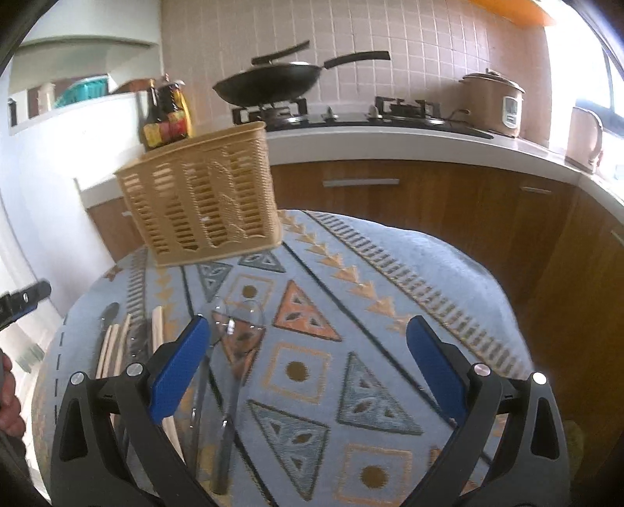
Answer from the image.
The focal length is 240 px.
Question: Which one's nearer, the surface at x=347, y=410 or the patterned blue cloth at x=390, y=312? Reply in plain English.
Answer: Checking the surface at x=347, y=410 against the patterned blue cloth at x=390, y=312, the one with less depth is the surface at x=347, y=410.

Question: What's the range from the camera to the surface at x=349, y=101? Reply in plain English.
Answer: In camera coordinates, the surface at x=349, y=101 has a depth of 31.6 in.

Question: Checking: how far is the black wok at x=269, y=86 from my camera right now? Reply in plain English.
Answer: From the lens, the black wok at x=269, y=86 is about 18.8 in away.

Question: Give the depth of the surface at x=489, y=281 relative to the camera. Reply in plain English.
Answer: The surface at x=489, y=281 has a depth from the camera of 8.8 in.

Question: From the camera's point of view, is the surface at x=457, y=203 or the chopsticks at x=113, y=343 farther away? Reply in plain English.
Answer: Of the chopsticks at x=113, y=343 and the surface at x=457, y=203, the one farther from the camera is the surface at x=457, y=203.

